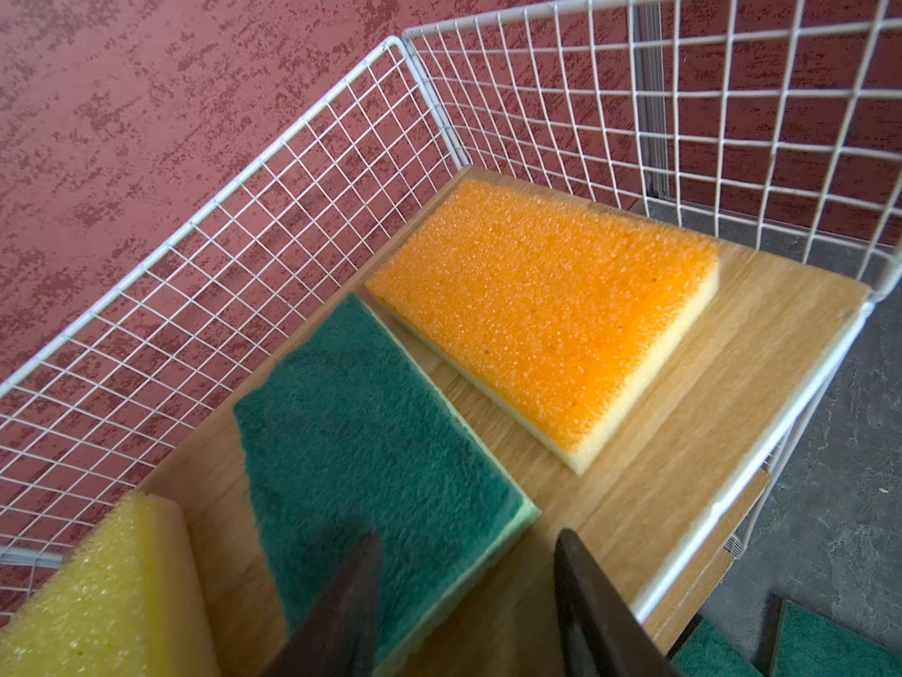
Input: To approach the yellow sponge at (106, 586) from the side away from the dark green sponge at (363, 433), do I come in from the right or left, in the camera view? Return JSON.
Output: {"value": "left"}
Input: A list of the two items meant to run from left to right was accidentally written right to left. Which item heads that mistaken list, the orange sponge at (540, 304) or the dark green sponge at (363, 433)? Return JSON.
Output: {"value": "the orange sponge"}
Input: Turned a quarter turn clockwise, would the orange sponge at (540, 304) sit above the yellow sponge at (106, 586) in the picture? Return JSON.
Output: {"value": "no"}
